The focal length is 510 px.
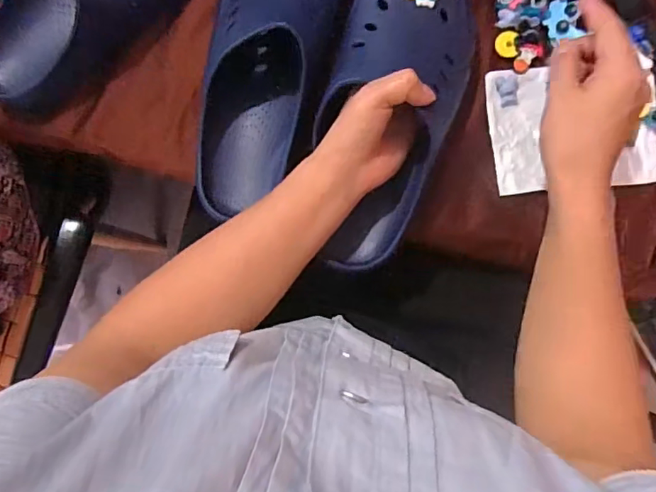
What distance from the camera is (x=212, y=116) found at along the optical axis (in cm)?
44.8

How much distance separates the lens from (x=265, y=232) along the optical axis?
40.0cm

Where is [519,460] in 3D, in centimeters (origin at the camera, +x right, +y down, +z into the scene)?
(10.0, 11.3, 28.5)

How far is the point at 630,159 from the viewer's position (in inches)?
19.22

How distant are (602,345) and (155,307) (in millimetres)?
335

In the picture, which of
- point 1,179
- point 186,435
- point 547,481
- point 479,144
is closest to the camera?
point 186,435

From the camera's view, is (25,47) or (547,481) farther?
(25,47)

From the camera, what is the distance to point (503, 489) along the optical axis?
0.857ft

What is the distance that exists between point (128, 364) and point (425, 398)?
0.649 feet

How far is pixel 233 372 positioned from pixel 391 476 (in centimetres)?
10.3

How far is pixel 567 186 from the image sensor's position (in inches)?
15.78

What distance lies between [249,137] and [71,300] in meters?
0.425

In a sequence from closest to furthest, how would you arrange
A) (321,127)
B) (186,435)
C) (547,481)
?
(186,435)
(547,481)
(321,127)

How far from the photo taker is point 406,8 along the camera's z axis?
435 mm

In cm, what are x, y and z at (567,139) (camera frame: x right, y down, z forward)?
(17.5, -7.9, 39.2)

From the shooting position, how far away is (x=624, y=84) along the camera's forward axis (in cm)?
37.6

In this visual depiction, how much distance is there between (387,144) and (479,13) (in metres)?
0.178

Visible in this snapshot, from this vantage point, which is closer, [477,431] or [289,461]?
[289,461]

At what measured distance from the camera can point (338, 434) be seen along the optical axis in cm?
26.6

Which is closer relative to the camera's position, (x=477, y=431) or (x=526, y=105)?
(x=477, y=431)

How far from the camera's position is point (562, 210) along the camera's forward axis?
407mm

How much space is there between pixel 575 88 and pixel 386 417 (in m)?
0.277

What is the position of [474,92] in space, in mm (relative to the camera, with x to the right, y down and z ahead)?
(137, -147, 496)
